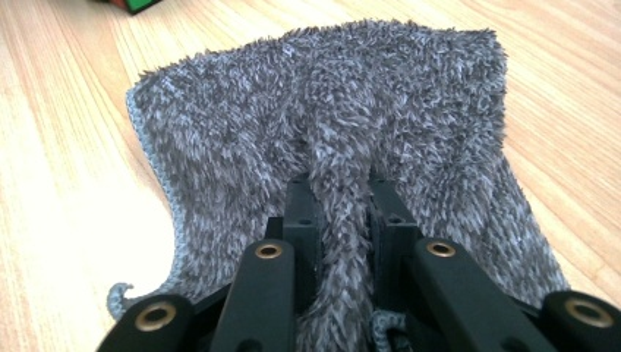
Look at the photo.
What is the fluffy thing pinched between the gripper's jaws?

A grey cloth

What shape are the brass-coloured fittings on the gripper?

Round, like rings

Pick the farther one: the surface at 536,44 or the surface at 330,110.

The surface at 536,44

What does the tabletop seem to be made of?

It seems to be made of light wood or a wood-look material.

